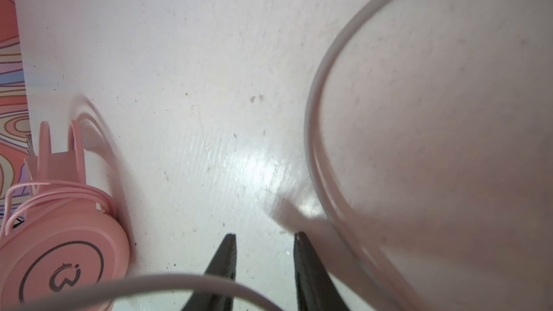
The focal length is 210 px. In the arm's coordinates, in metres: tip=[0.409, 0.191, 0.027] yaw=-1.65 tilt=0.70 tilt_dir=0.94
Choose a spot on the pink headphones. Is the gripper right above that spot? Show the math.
Pink headphones: at (67, 249)
Going straight down, the gripper lands at: (278, 229)
Error right in the picture ≈ -0.187 m
Error up in the picture ≈ -0.061 m
Picture right, in the arm's axes = (cos(yaw), sin(yaw)) = (cos(-1.65), sin(-1.65)) = (-0.079, -0.997)
Picture up, in the arm's axes = (-sin(yaw), cos(yaw)) = (0.997, -0.079)
Move = error right · picture right + error up · picture up = -0.187 · (-0.079, -0.997) + (-0.061) · (0.997, -0.079) = (-0.046, 0.191) m
Goal = tip + move = (0.409, 0.191) + (-0.046, 0.191) = (0.363, 0.382) m
Distance to move = √((-0.046)² + 0.191²) = 0.196 m
Lined up (within 0.02 m)? 0.196 ≥ 0.02, so no
